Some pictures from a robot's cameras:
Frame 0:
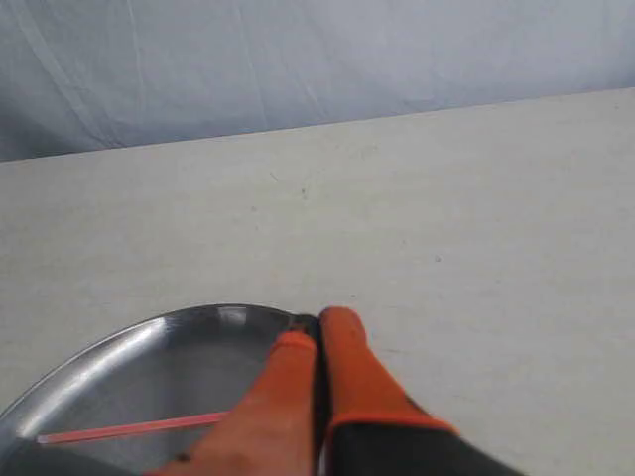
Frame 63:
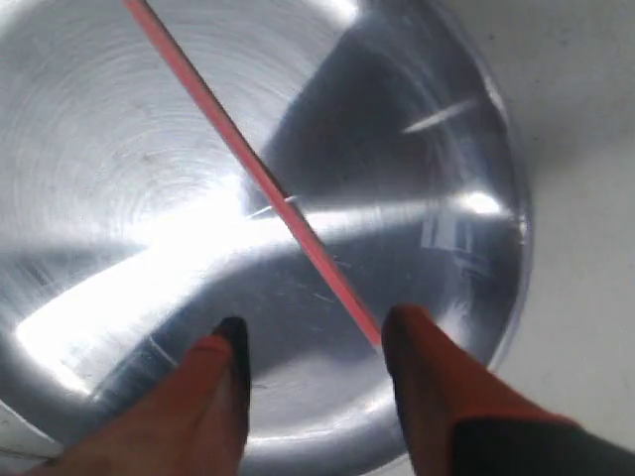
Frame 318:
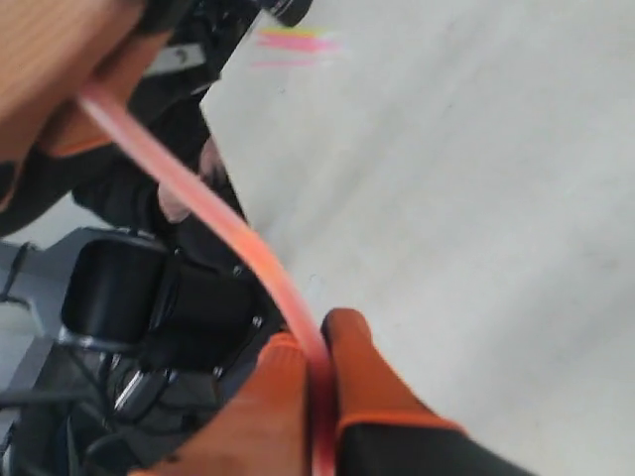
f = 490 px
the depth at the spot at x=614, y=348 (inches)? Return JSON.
{"estimate_in": 10.7}
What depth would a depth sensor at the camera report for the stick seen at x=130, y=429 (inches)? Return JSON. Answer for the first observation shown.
{"estimate_in": 12.5}
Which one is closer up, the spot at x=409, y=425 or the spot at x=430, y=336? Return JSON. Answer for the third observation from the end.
{"estimate": "spot at x=409, y=425"}
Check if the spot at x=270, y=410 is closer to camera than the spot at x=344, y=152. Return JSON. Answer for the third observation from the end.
{"estimate": true}
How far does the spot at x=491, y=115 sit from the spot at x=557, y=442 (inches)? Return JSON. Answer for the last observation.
{"estimate_in": 9.3}
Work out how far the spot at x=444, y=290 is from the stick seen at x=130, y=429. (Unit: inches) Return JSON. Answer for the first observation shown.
{"estimate_in": 9.6}
